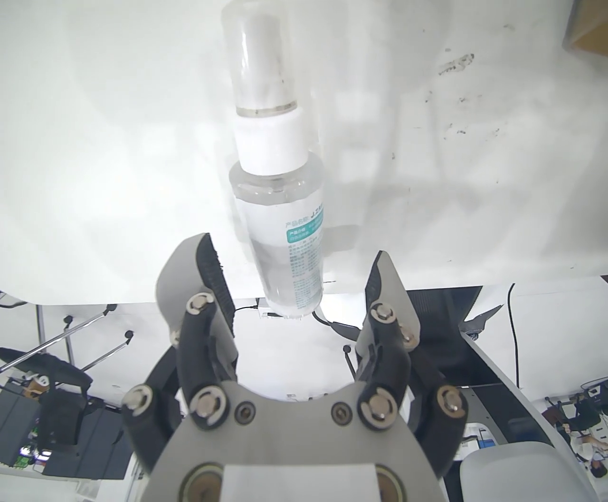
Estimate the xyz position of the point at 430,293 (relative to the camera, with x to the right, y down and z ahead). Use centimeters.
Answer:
(38.2, 11.4, 63.3)

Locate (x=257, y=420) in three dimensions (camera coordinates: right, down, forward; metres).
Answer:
(-0.010, 0.042, 0.056)

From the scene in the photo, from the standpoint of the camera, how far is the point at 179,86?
0.089 meters

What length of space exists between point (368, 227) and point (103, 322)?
210.8 cm

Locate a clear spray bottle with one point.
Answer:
[280,199]

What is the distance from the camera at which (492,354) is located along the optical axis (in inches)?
69.30

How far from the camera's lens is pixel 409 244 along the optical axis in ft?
0.483

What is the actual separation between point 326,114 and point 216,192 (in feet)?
0.228

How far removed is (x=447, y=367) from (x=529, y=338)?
1740mm

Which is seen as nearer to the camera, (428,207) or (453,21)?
(453,21)

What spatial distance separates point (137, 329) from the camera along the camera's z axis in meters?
1.634

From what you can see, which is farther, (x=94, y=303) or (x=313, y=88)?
(x=94, y=303)

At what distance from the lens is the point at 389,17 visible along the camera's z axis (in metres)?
0.071

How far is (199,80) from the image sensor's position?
8.8 cm

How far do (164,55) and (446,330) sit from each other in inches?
29.65

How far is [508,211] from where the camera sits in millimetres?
125

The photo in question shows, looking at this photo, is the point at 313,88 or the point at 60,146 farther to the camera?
the point at 60,146

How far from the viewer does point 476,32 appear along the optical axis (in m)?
0.071
